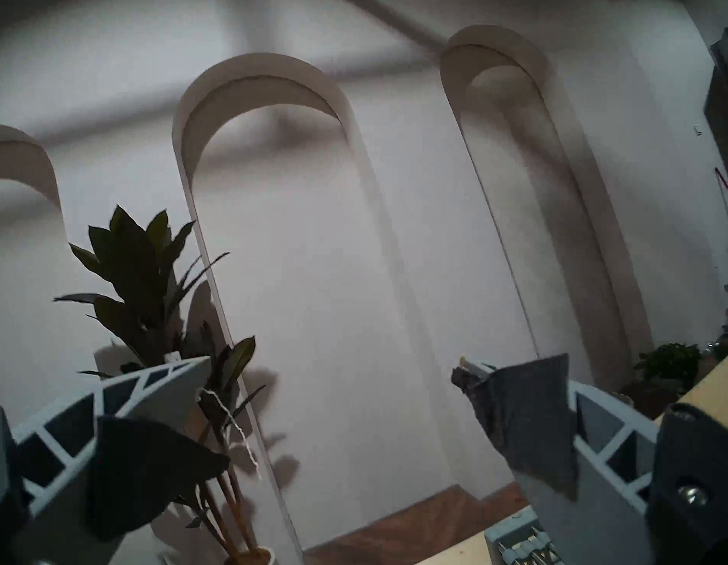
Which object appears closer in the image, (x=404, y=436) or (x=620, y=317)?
(x=404, y=436)

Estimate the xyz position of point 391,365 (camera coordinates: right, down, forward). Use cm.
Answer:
(13.0, 38.8, 176.5)

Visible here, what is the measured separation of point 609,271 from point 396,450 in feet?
5.18

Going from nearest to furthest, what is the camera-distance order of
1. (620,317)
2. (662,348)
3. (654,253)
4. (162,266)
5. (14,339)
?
(162,266) < (14,339) < (662,348) < (654,253) < (620,317)

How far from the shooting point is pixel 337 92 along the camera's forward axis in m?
1.65

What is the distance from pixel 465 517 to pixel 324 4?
2421 mm

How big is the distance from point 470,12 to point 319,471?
2451 millimetres

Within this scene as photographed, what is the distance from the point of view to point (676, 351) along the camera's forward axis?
1738 mm

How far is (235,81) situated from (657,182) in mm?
2492

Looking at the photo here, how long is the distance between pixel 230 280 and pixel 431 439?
3.920 ft

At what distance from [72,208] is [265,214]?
0.79m

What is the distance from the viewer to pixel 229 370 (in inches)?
53.01

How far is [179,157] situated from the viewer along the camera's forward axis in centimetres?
151.0

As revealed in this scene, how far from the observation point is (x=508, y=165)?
6.701 ft

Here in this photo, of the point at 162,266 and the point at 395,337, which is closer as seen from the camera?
the point at 162,266

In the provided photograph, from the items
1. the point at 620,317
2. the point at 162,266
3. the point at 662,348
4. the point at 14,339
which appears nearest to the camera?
the point at 162,266

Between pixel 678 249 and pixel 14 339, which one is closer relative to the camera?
pixel 14 339

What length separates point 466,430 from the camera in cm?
166.0

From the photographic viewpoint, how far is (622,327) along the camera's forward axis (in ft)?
7.06

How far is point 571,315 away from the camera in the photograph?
6.755 feet

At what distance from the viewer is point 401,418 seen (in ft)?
5.77

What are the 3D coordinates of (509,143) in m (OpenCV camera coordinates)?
(0.834, -0.780, 2.062)

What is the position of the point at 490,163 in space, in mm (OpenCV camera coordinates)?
(702, -646, 2013)
